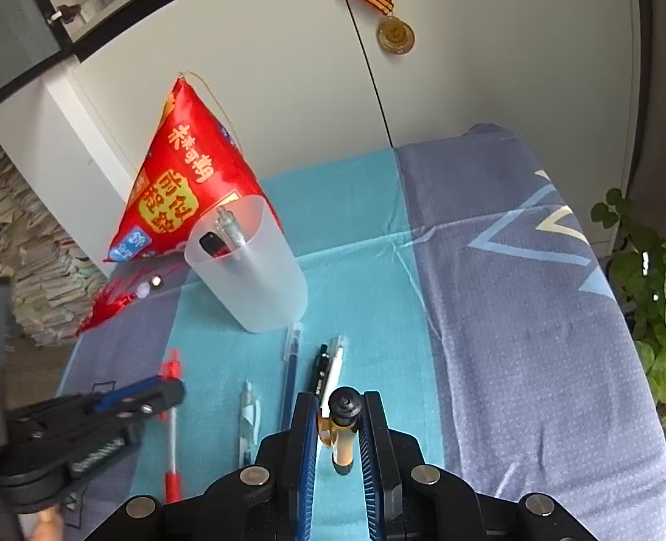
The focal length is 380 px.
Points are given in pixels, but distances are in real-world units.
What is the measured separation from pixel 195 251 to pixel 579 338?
0.947 feet

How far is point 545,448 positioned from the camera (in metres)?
0.180

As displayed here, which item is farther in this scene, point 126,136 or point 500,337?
point 126,136

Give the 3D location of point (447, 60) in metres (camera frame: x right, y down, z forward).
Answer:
(0.189, -0.357, 0.539)

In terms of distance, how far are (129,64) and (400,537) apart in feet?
2.484

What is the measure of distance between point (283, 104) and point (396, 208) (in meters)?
0.370

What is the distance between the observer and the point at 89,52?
1.710 feet

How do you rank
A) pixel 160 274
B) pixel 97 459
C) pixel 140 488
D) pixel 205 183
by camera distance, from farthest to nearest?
pixel 160 274 → pixel 205 183 → pixel 140 488 → pixel 97 459

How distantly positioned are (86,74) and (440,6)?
645 mm

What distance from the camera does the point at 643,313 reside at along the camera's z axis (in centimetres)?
41.7

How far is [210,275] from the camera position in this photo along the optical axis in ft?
0.870

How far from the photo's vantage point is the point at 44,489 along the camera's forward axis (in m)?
0.099

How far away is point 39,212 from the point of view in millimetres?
806

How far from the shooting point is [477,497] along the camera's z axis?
6.9 centimetres

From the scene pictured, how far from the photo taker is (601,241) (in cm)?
78.1

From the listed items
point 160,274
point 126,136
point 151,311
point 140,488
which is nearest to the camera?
point 140,488

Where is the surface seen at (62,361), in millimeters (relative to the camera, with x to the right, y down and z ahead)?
(-1154, 357, 1258)

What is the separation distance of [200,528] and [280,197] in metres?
0.430

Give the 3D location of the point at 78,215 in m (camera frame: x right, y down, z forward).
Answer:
(-0.584, -0.140, 0.717)

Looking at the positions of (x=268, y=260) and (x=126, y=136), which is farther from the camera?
(x=126, y=136)

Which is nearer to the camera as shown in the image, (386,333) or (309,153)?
(386,333)

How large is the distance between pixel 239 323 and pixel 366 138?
0.463 m

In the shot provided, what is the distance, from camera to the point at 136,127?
639mm
